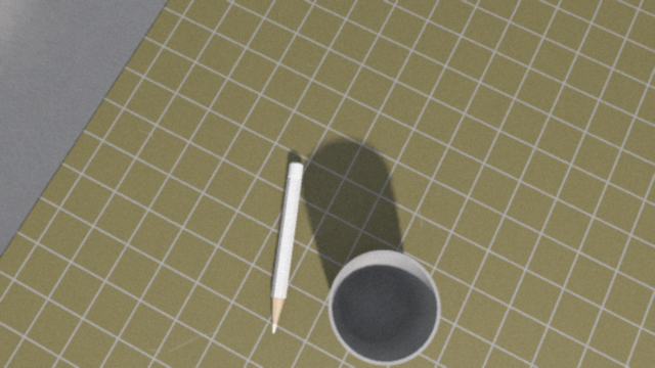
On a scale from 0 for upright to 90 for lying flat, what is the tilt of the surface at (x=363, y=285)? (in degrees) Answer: 90
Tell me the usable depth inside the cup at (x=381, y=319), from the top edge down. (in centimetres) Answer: 5.3
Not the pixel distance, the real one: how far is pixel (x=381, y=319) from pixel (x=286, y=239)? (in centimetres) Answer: 6.7
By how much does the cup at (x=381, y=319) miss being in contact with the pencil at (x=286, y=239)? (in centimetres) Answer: 2.7
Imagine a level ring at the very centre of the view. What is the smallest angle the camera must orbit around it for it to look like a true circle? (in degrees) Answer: 13
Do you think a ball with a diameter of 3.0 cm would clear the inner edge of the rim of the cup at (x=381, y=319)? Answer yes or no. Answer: yes
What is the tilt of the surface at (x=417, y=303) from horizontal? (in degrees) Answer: 84
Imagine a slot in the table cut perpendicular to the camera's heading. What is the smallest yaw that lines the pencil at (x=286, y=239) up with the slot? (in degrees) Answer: 83
